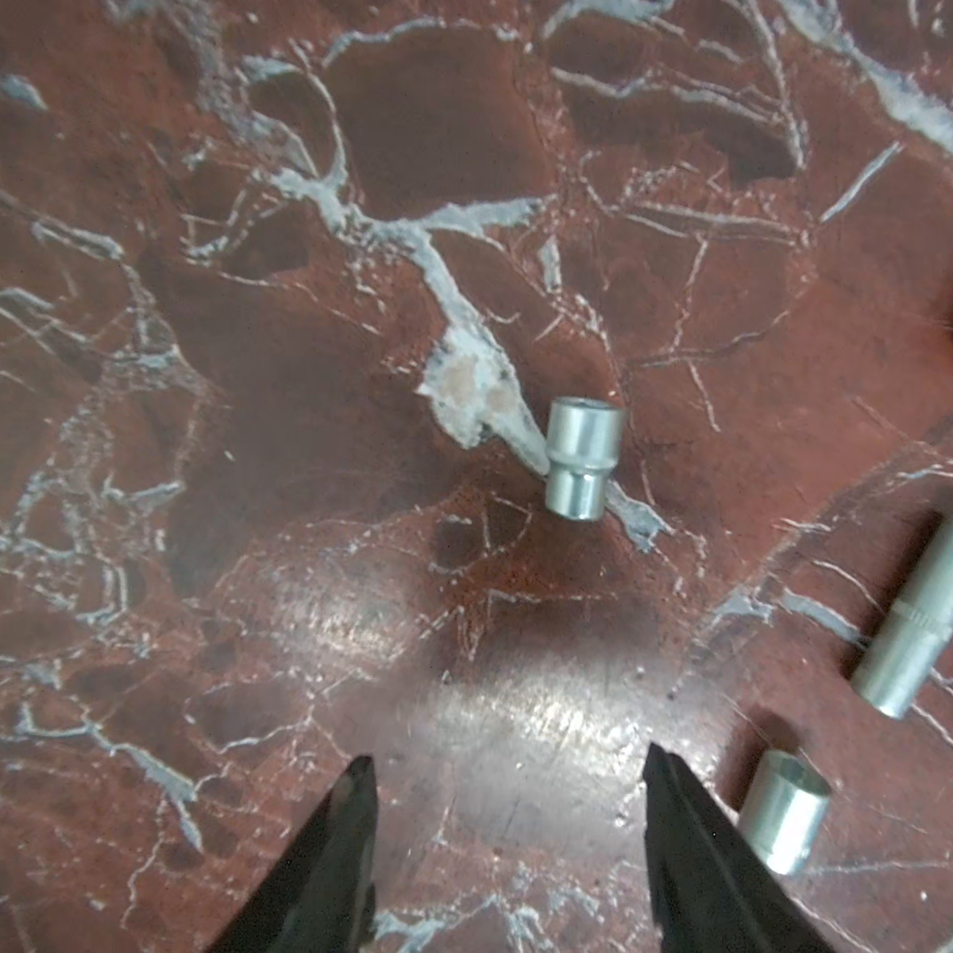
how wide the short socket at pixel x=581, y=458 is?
15 millimeters
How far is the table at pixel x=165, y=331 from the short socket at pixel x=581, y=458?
96 millimeters
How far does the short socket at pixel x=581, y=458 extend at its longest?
25 millimeters
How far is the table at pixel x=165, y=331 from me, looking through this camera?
119 millimeters
